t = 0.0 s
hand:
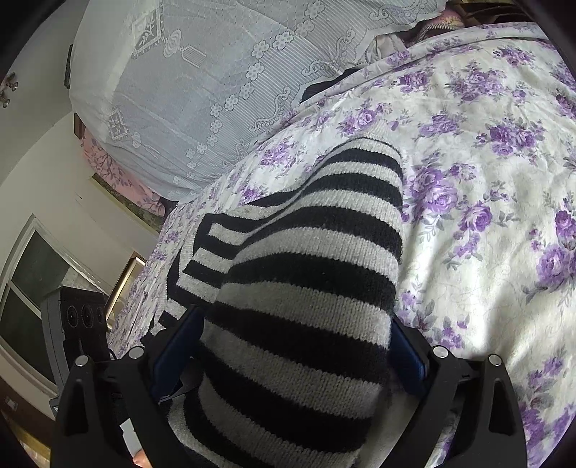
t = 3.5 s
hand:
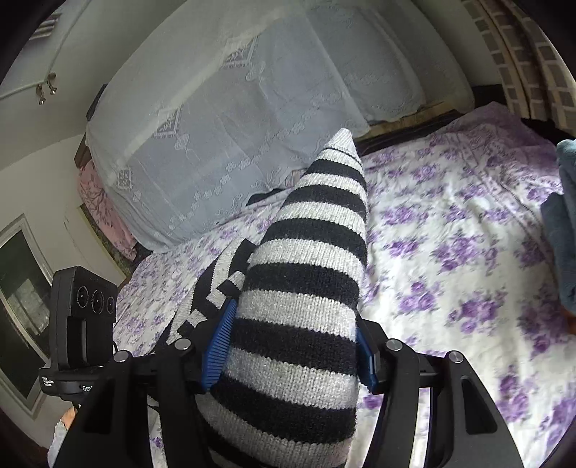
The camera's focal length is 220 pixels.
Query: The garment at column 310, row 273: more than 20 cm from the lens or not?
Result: no
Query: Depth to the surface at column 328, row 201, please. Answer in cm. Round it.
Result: 13 cm
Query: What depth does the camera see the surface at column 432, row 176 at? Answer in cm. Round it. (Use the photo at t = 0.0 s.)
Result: 13 cm
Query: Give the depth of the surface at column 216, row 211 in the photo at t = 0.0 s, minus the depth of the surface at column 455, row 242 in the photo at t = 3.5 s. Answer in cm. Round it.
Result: 22 cm
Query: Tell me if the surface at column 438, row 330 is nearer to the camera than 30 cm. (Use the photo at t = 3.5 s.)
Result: yes
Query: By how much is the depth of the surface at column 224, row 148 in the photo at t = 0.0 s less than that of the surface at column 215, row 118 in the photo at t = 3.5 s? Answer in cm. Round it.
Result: 11 cm
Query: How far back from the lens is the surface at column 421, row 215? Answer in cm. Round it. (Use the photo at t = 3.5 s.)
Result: 33 cm
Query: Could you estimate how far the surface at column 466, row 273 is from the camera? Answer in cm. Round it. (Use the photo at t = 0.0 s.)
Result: 8 cm
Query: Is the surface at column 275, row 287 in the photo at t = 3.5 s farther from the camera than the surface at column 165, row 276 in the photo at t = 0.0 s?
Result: no
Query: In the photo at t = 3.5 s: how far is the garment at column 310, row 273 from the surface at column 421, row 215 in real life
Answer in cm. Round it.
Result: 32 cm
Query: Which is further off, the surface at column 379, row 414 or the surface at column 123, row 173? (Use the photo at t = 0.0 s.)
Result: the surface at column 123, row 173
